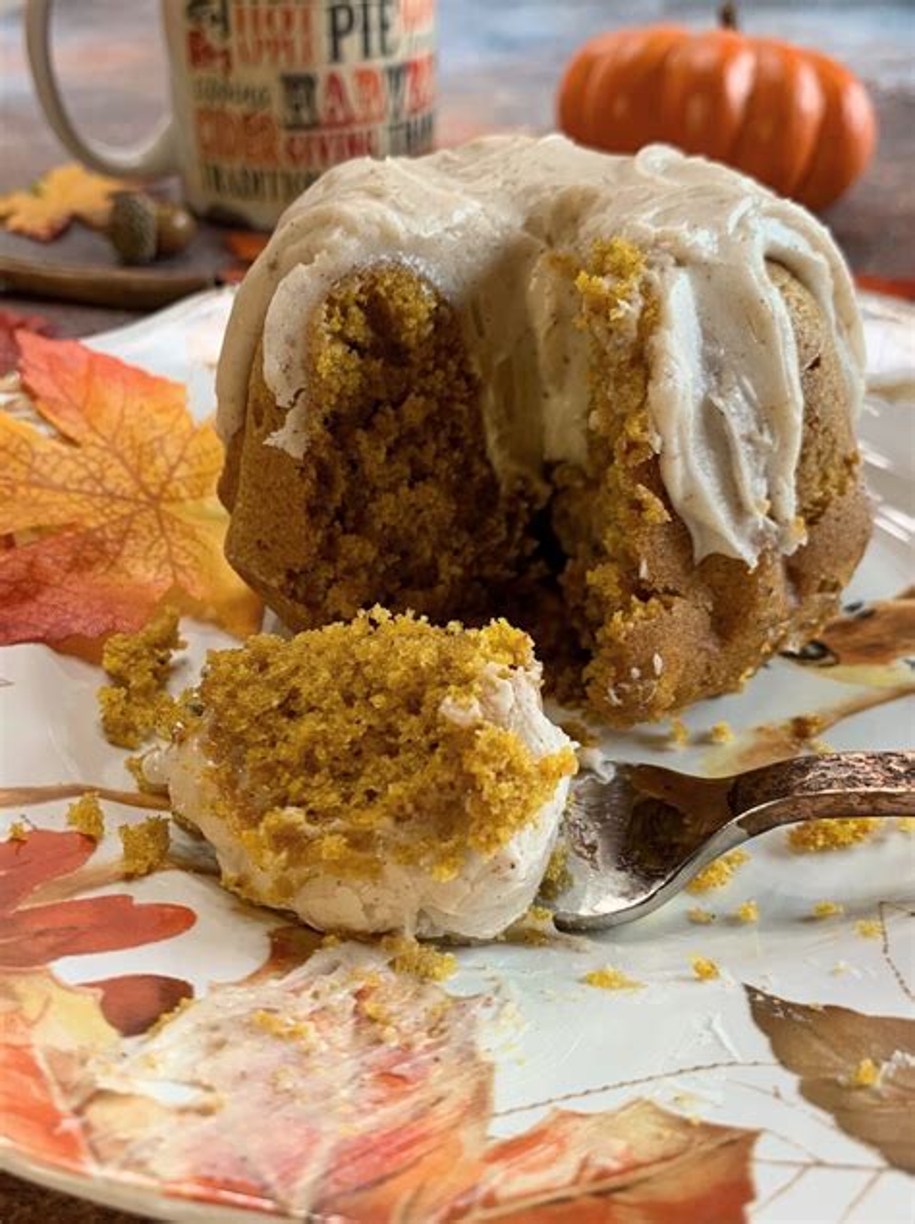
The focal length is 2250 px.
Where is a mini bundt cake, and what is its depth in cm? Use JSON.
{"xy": [554, 410], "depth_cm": 38.6}
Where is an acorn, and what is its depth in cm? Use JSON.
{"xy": [147, 226], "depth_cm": 57.5}
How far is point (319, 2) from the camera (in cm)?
52.5
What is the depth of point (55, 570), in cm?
39.6
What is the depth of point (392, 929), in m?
0.322
